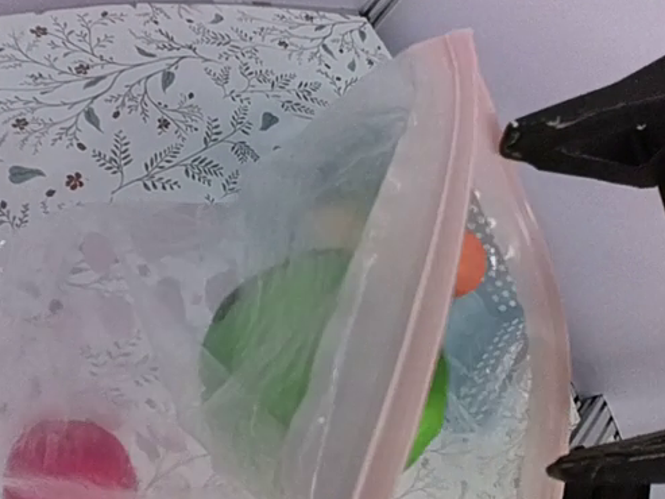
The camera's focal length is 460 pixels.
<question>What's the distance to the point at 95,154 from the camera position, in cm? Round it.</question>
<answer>approx. 36 cm</answer>
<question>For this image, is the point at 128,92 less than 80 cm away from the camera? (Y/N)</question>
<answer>Y</answer>
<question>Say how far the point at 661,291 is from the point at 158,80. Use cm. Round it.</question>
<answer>approx. 66 cm</answer>
